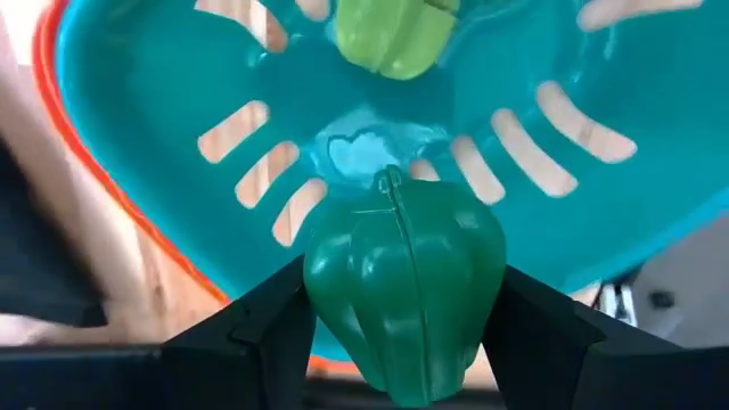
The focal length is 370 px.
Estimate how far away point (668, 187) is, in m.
0.136
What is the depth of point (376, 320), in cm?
7.6
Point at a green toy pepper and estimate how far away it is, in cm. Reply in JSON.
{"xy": [406, 262], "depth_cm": 7.1}
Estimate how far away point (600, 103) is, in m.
0.180
